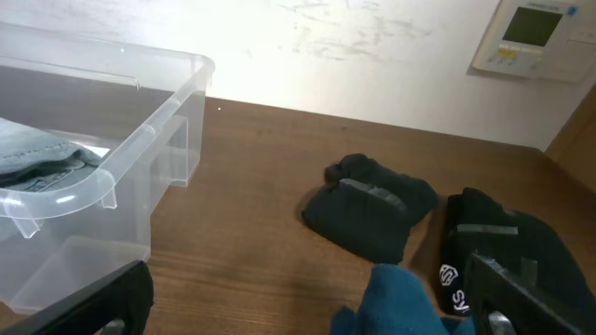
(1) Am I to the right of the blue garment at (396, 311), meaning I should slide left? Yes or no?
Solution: No
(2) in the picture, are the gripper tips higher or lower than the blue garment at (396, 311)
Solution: Higher
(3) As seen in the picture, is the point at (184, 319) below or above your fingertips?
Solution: Below
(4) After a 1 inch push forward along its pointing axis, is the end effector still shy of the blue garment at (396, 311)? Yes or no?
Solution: Yes
